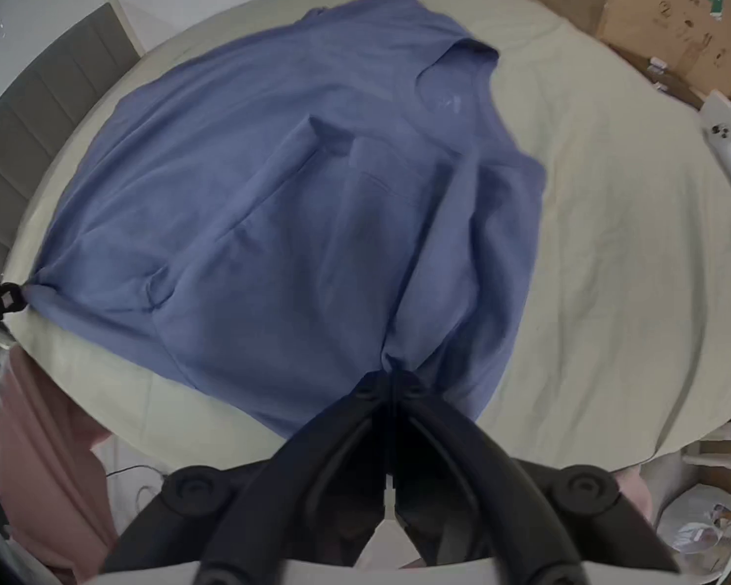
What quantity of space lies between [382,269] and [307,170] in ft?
0.28

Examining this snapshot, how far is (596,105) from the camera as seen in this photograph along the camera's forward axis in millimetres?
162

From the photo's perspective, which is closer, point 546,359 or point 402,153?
point 546,359

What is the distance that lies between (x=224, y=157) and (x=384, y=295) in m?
0.17

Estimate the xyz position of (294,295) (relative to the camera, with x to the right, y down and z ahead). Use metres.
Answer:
(-0.037, 0.002, 0.141)

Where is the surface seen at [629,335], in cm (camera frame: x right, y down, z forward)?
(14.1, 2.9, 10.4)

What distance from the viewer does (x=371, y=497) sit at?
0.08 meters

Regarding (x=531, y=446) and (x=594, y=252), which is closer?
(x=531, y=446)

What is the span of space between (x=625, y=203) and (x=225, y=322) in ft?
0.87

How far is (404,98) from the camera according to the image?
0.579ft

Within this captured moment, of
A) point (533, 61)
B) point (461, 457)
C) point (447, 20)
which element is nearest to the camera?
point (461, 457)

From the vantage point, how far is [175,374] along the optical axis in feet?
0.46

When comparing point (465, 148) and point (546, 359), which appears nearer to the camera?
point (546, 359)

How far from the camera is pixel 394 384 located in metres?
0.10

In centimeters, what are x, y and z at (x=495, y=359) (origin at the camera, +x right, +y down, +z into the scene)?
(5.7, 3.1, 11.4)

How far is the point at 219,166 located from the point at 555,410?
261 mm

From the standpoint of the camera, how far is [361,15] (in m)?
0.26

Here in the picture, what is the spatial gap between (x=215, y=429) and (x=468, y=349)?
0.14 meters

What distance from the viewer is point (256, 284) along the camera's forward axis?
0.483 ft

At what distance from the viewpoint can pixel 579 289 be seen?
118 millimetres

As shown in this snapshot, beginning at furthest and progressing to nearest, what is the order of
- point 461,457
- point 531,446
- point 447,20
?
point 447,20
point 531,446
point 461,457

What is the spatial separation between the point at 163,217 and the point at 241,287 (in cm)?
10.4

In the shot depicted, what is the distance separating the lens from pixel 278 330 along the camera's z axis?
137 mm
